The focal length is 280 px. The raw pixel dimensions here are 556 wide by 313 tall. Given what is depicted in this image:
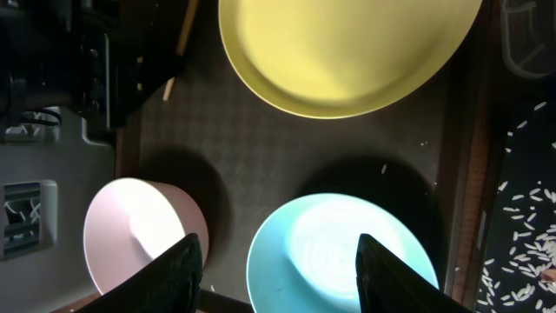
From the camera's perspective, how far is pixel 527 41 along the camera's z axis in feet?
0.57

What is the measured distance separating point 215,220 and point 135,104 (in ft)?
0.41

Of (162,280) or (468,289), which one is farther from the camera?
(468,289)

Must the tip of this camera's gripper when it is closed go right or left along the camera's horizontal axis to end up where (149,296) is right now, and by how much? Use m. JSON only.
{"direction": "left", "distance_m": 0.027}

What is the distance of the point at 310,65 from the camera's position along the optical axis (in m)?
0.22

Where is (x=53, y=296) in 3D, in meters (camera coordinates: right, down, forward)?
(-0.209, 0.133, 0.262)

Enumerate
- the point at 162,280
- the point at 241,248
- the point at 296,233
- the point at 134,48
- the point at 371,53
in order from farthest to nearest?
the point at 241,248
the point at 296,233
the point at 371,53
the point at 134,48
the point at 162,280

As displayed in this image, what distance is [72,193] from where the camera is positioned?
269 mm

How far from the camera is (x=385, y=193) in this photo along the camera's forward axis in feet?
0.68

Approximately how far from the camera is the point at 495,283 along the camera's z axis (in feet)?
0.60

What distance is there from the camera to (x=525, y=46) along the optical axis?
0.574 ft

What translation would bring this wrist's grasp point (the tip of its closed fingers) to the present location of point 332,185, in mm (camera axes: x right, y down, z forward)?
(45, -11, 126)

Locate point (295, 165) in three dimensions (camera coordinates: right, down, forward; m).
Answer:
(0.017, 0.008, 0.231)

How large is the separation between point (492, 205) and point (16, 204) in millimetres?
361

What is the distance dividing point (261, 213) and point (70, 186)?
0.612 feet

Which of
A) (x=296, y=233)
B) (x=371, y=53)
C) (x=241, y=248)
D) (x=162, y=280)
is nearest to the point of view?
(x=162, y=280)

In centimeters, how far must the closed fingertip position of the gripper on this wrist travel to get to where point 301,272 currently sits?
14.8

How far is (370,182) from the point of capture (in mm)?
210

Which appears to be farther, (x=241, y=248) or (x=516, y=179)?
(x=241, y=248)

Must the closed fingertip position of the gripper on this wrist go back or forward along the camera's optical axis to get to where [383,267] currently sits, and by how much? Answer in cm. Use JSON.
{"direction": "back", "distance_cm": 2.3}

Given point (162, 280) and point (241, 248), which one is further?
point (241, 248)

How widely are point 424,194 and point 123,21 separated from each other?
1.074 ft

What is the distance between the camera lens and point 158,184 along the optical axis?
0.25 metres

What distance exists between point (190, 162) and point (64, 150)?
116 millimetres

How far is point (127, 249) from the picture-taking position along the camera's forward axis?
28.3 cm

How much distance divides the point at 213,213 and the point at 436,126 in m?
0.20

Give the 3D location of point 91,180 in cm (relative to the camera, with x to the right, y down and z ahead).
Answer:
(-18.7, 2.6, 28.5)
